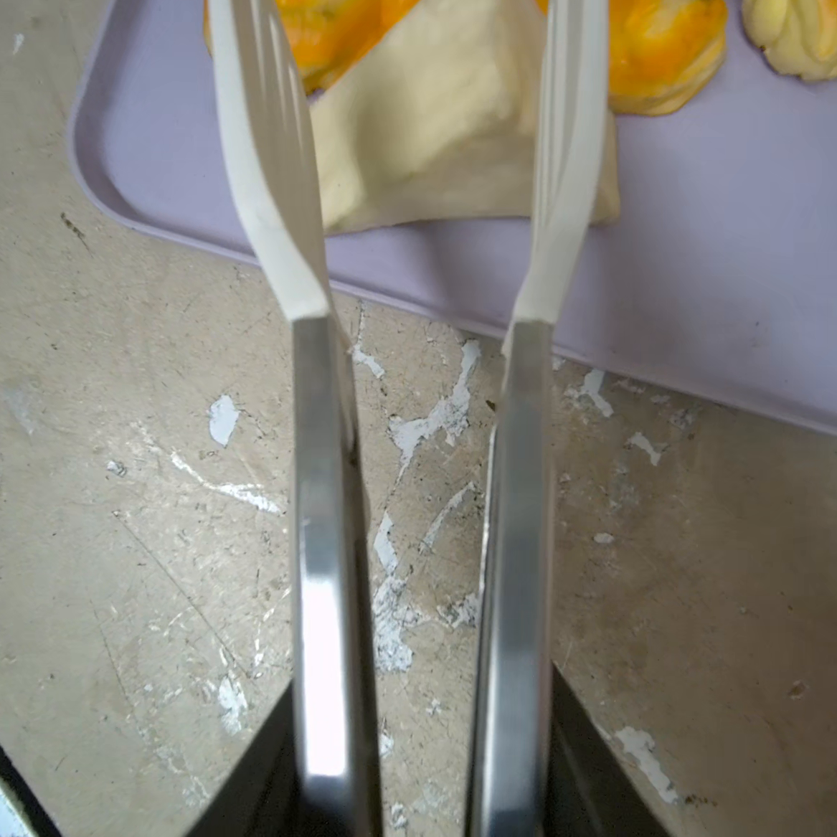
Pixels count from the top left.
Q1. Tell me whether the pale slice @ (423, 127) needs to go down or up in the image to reach the tray @ (792, 279).
Options: down | up
A1. down

Q2. Toward which side of the picture must the tray @ (792, 279) be pushed to come into line with the gripper?
Options: left | right
A2. left

Q3. To place the tray @ (792, 279) at the pale slice @ (423, 127), which direction across the image would it travel, left or right?
Options: left | right
A3. left

Q4. Tell me whether the pale slice @ (423, 127) has to head closer to the camera or farther from the camera to reach the tray @ (792, 279).
Options: closer | farther
A4. farther

